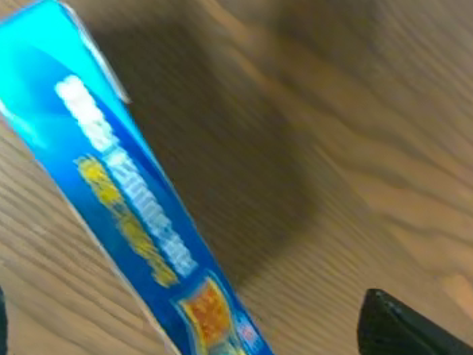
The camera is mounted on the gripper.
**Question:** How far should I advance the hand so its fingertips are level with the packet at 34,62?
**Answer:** 1.1 in

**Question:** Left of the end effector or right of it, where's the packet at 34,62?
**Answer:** left

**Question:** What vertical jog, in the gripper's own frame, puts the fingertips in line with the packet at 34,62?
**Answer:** up by 2.0 in

